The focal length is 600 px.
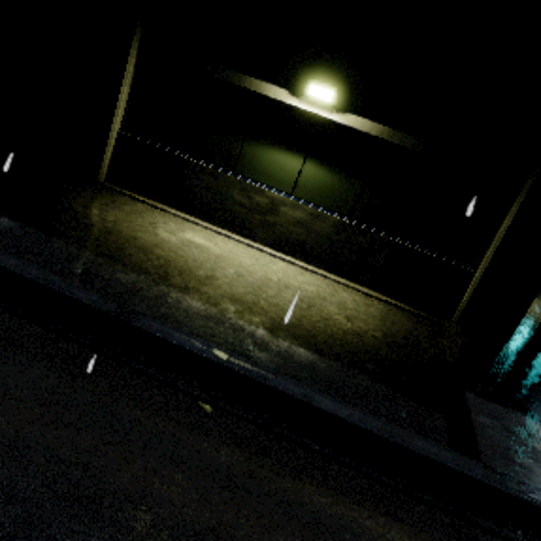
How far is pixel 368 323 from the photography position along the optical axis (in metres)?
9.69

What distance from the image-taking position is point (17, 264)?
645 cm

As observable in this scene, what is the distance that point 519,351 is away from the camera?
10664 millimetres

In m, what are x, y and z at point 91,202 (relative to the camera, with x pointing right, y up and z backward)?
(-3.14, 1.13, -10.30)

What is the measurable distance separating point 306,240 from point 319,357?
3.55 meters

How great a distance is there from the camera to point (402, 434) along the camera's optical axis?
6.07 metres

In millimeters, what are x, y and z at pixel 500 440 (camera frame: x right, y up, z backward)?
(2528, -1932, -6891)

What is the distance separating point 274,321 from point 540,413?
3.69m

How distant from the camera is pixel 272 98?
1092 centimetres

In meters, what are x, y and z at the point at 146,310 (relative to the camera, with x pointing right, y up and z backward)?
(-1.67, -0.55, -7.79)

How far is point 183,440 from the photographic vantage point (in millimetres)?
5070

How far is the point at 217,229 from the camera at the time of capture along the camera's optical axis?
37.6 feet

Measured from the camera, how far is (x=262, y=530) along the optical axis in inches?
172

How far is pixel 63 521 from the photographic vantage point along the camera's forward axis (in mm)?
3715
